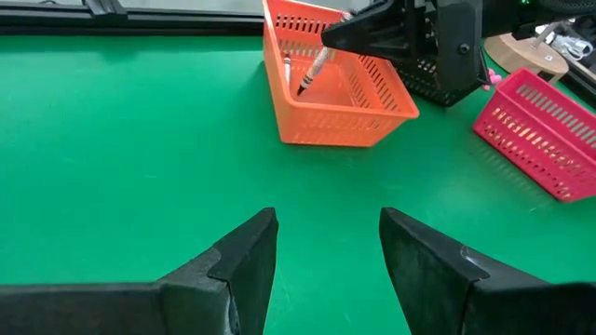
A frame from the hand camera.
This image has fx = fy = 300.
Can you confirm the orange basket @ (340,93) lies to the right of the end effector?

Yes

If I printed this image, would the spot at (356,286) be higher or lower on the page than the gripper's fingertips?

Lower

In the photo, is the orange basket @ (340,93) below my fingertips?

No

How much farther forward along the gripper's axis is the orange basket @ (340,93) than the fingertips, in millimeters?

Approx. 233 millimeters

